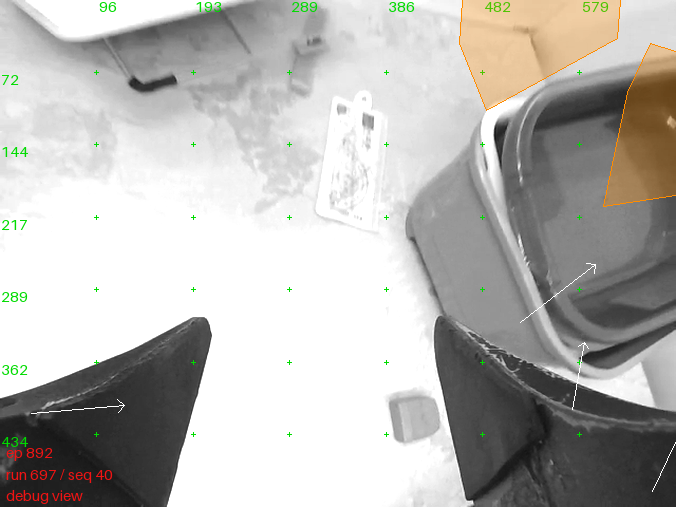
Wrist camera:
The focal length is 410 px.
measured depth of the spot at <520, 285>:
36.6 cm
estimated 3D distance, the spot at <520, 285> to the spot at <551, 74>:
62.8 cm
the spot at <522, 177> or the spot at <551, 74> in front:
the spot at <522, 177>
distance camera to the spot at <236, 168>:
46.4 cm
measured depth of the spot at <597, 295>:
47.4 cm
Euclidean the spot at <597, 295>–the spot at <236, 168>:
44.2 cm
